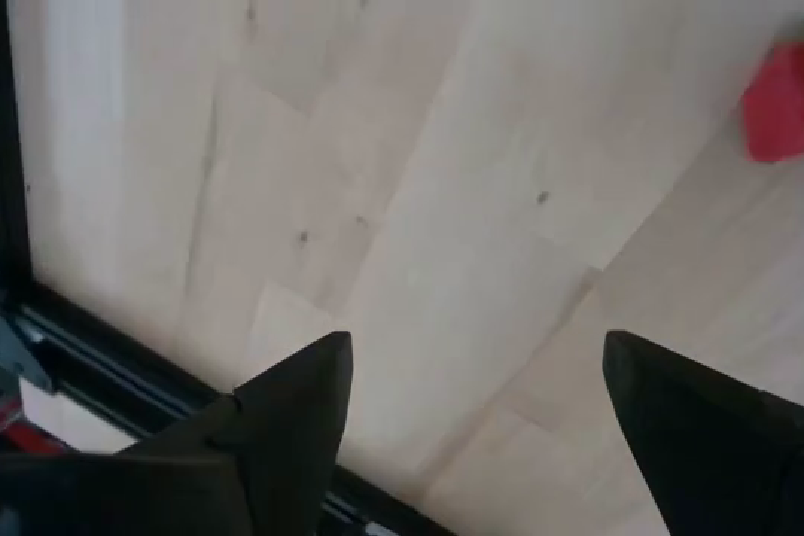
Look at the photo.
What vertical jog, in the gripper's frame, puts the fingertips in line with the red strawberry in inches? Answer in a sentence.

On the wrist cam picture, the red strawberry is away from where the fingers aim, vertically, by 2.4 inches up.

What advance is still needed to bring the fingertips level with the red strawberry in inches? Answer in a sentence.

The remaining forward travel before the fingers are even with the red strawberry is 1.7 inches.

